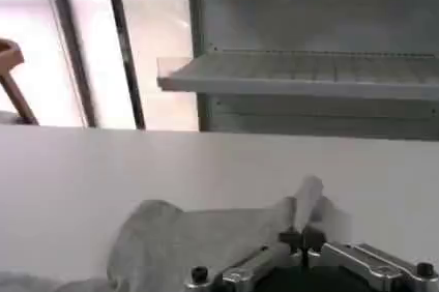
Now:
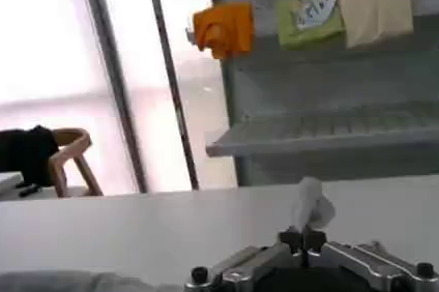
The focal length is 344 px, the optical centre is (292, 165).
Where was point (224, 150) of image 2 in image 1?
[183, 84]
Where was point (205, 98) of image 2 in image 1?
[164, 20]
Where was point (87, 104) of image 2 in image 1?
[19, 9]
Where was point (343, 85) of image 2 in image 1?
[333, 23]
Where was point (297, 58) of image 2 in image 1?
out of view
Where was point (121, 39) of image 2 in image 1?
out of view
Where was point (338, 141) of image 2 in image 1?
[321, 88]
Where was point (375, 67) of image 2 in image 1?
[374, 6]
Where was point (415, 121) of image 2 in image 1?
[414, 76]
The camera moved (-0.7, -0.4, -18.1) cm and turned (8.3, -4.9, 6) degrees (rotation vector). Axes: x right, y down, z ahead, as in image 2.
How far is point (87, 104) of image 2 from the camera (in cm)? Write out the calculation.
Match in image 1: (19, 9)
Lens distortion: too large to triangulate
Depth ~ 188.1 cm
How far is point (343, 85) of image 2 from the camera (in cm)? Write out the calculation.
Match in image 1: (333, 23)
Lens distortion: small
Without the rotation = (333, 23) rotated by (-8.3, 4.9, -6) degrees = (348, 72)
Parallax in y = 72 - 85 = -13 px
Pixels from centre = 72 - 165 = -93 px
Depth = (focal length * move down - pixels from centre * move ahead) / parallax = (344 * (-0.4) - (-93) * (-18.1)) / (-13) = (-137.6 - 1683.3) / (-13) = -1820.9 / (-13) = 140.1 cm
